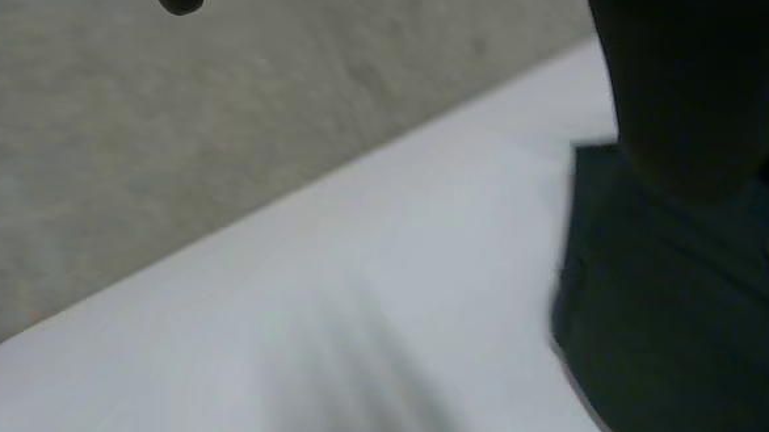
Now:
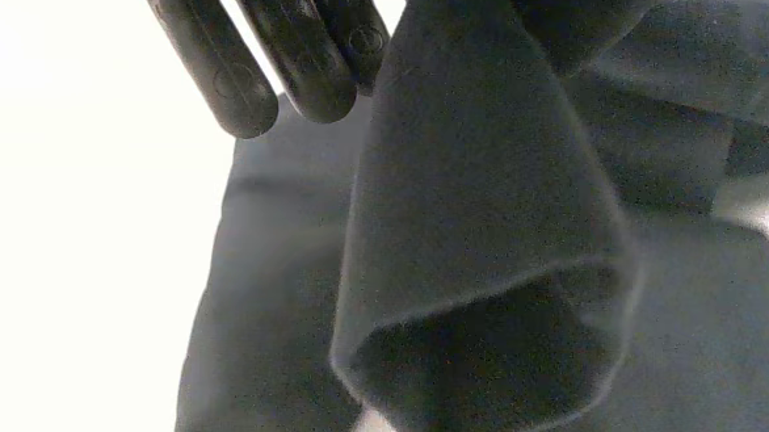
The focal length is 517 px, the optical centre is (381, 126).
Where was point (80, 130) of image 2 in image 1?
[129, 303]
